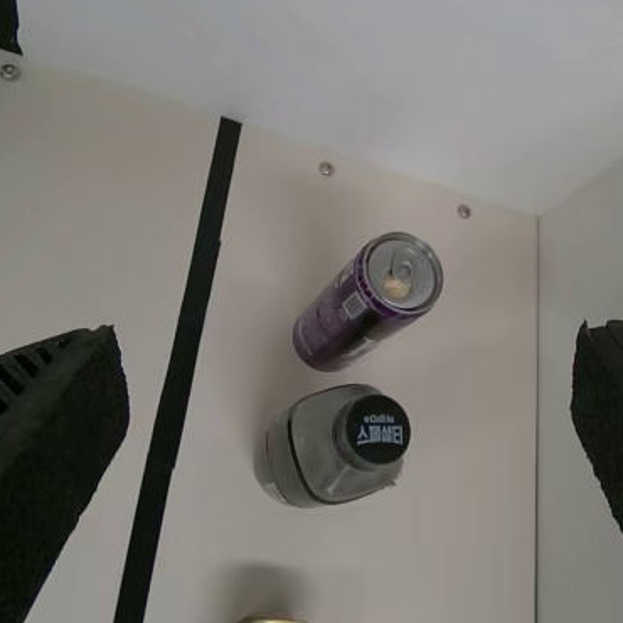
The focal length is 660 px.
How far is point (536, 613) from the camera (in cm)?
53.4
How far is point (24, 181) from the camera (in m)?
0.479
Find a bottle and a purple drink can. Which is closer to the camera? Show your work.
Bottle: at (334, 448), depth ≈ 35.9 cm
Purple drink can: at (389, 285), depth ≈ 40.3 cm
Compare the depths: 35.9 < 40.3
Answer: bottle
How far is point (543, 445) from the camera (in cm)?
58.0
